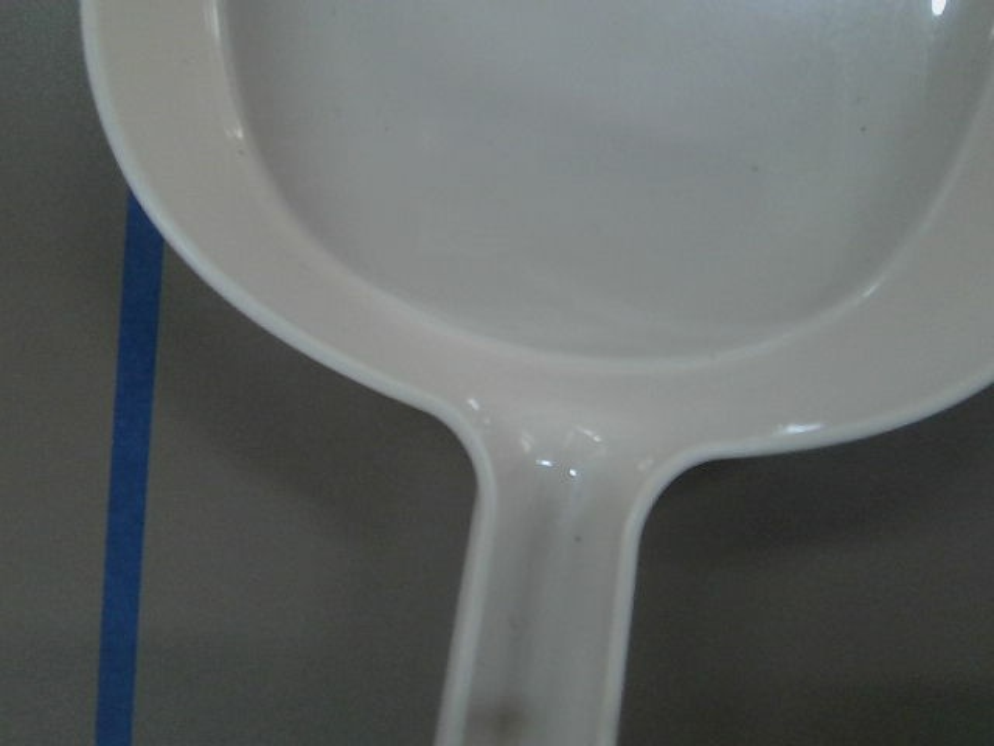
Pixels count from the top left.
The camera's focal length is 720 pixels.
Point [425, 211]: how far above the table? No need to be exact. 0 in.
